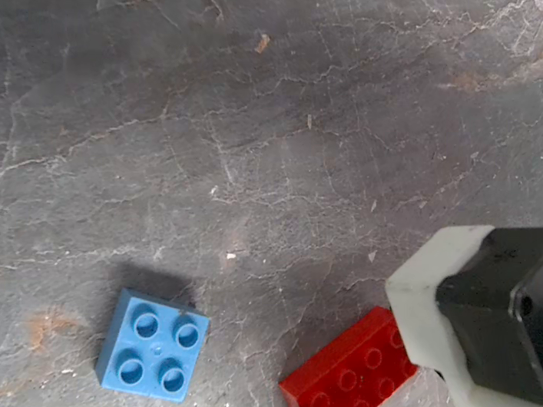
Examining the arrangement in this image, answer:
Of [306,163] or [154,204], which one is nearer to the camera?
[154,204]

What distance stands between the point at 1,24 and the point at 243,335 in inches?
5.81

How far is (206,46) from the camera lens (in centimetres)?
22.3

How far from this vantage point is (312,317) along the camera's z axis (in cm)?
24.8

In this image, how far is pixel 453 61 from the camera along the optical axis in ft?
0.93

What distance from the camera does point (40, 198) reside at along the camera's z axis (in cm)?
19.7

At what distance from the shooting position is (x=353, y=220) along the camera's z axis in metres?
0.26

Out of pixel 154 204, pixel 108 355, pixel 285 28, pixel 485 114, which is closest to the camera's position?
pixel 108 355

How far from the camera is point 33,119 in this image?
0.20m

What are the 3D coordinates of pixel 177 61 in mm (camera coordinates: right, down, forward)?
(-37, -55, 218)

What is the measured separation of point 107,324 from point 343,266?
11.2 centimetres

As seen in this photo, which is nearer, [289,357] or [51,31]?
[51,31]

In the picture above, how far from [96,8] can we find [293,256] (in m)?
0.13

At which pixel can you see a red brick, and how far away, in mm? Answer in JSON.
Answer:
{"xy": [350, 381], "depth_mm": 233}

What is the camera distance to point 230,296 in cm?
23.0

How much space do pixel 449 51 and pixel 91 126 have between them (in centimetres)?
19.4

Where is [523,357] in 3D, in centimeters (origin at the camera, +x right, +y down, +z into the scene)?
(5.7, 3.3, 11.1)

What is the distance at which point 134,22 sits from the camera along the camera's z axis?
21.0 centimetres
